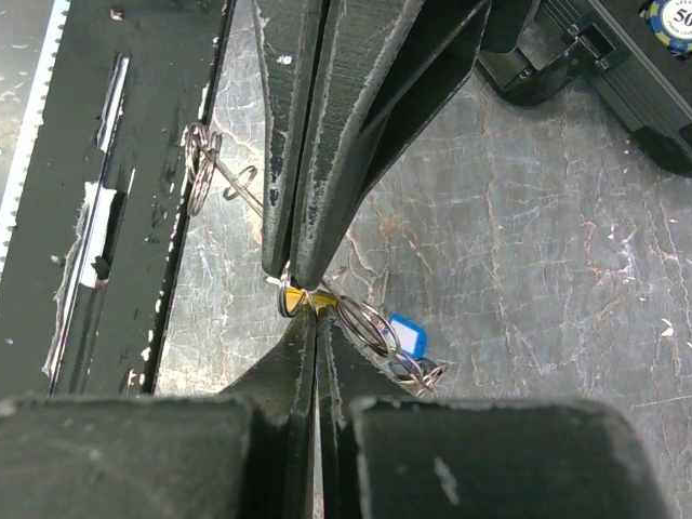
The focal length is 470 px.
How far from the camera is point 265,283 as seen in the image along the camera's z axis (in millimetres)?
315

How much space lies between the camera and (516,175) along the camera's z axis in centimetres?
32.7

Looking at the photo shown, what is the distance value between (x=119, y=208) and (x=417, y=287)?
213 millimetres

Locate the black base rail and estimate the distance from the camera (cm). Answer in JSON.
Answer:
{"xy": [152, 107], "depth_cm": 32.6}

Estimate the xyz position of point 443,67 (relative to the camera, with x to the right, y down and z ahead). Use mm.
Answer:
(26, -52, 127)

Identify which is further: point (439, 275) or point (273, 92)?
point (439, 275)

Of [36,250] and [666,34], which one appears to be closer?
[666,34]

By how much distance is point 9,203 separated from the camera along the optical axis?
0.32 meters

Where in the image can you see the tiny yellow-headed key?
[306, 300]

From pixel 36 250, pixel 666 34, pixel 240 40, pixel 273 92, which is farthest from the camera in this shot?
pixel 240 40

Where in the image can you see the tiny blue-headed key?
[404, 331]

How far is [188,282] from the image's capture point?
0.31m

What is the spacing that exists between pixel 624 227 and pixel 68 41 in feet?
1.36

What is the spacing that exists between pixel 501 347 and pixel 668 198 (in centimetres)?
15.5

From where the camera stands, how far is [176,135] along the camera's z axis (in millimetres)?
325

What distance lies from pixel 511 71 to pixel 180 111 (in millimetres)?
229

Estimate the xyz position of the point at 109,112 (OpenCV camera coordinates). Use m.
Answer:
(-0.168, -0.104, 0.323)

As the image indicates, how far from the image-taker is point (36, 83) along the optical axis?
1.064ft

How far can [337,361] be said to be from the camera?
0.317 feet

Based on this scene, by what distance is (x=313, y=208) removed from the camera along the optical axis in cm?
10.0
